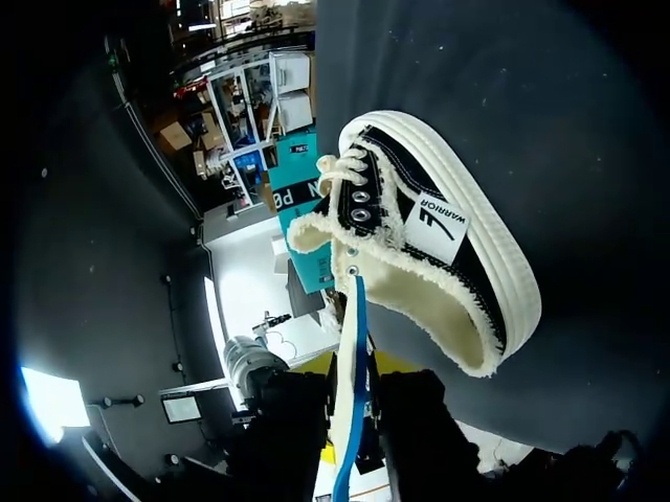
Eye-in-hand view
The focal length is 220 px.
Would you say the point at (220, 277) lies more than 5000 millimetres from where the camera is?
No
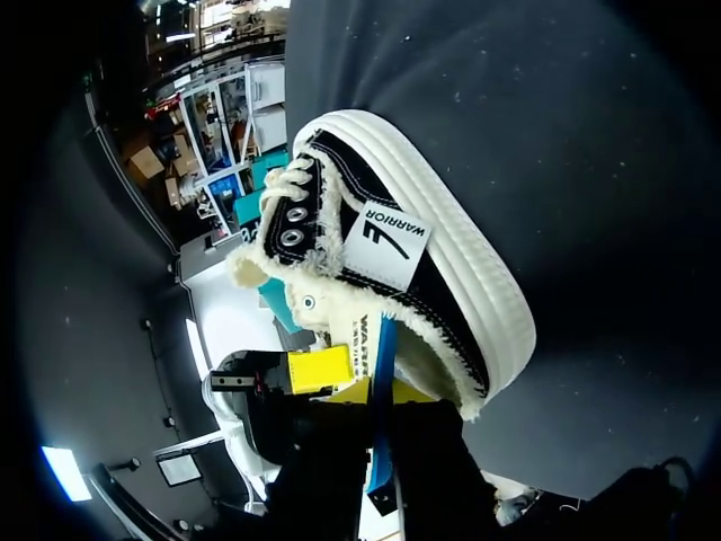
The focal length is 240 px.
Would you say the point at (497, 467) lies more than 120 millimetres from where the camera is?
Yes
